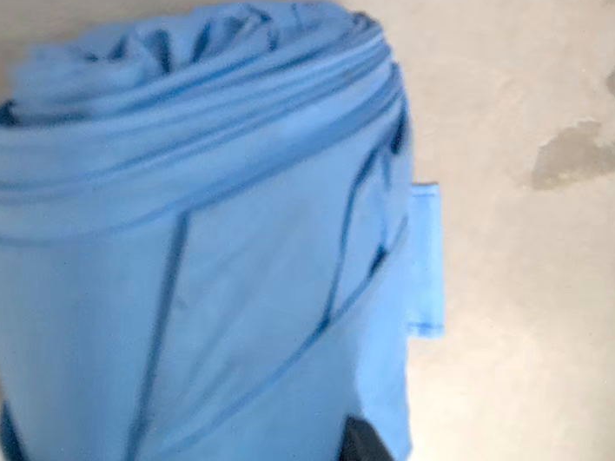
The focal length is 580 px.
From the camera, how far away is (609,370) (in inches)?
6.68

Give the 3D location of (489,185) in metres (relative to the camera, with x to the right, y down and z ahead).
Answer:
(0.038, -0.010, 0.135)

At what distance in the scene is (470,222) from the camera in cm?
13.5

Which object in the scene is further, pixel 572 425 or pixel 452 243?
pixel 572 425

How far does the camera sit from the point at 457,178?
130mm

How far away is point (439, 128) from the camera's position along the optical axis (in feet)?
0.41

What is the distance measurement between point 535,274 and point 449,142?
0.04 metres

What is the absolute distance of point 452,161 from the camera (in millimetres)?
128

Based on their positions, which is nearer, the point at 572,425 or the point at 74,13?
the point at 74,13

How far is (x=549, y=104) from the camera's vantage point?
0.14 m

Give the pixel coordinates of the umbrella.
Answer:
[188,300]

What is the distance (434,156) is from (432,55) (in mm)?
20

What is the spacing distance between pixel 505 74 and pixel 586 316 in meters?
0.06

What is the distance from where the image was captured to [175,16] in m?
0.08

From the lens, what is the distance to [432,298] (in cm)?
13.3

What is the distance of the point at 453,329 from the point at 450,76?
0.05m

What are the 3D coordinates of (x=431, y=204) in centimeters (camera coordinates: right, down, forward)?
(2.4, -0.6, 12.6)
